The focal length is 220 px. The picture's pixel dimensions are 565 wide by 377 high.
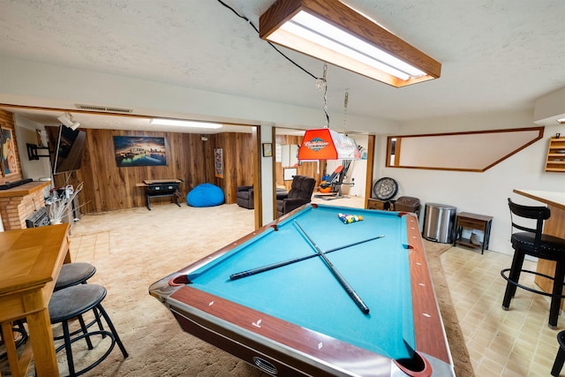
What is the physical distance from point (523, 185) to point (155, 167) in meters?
8.21

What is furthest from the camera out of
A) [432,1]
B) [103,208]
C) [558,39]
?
[103,208]

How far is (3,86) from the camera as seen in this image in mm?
1705

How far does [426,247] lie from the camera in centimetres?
384

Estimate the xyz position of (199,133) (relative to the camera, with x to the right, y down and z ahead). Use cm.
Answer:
(-264, -175, 720)

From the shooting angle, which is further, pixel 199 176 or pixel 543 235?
pixel 199 176

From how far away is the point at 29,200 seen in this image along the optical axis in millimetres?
2998

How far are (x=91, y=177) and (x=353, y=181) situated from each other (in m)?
7.98

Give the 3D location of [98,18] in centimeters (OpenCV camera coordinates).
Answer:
(-97, -89, 119)

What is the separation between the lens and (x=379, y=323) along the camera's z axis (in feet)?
3.39

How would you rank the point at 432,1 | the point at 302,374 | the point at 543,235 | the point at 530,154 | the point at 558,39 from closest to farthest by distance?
the point at 302,374, the point at 432,1, the point at 558,39, the point at 543,235, the point at 530,154

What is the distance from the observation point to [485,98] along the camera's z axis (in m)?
2.77

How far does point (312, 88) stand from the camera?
8.14ft

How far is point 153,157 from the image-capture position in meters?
6.64

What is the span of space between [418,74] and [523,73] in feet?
3.34

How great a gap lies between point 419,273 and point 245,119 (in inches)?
101

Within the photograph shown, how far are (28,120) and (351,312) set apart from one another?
20.2 feet

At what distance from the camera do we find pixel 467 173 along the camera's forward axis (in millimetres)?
3982

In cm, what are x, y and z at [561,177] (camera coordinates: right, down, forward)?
(392, -15, 316)

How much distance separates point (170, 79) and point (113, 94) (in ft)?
1.73

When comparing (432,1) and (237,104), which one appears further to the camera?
(237,104)

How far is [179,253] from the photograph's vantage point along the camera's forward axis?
3.51 meters

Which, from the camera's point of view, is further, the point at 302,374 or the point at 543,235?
the point at 543,235
